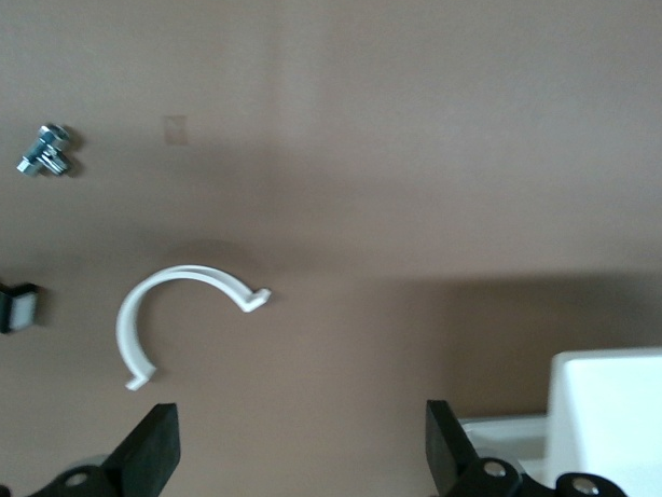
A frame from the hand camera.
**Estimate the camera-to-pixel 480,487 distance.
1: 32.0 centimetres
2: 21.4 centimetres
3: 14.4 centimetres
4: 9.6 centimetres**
4

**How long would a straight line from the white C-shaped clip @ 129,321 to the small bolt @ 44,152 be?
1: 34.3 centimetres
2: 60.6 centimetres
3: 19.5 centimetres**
3

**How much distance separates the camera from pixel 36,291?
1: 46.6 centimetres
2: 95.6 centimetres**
1

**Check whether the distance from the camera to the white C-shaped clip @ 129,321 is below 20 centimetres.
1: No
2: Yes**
1

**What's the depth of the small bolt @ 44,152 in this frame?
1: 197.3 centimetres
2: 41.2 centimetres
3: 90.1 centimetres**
2

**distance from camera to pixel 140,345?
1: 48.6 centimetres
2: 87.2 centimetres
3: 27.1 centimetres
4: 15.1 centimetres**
1

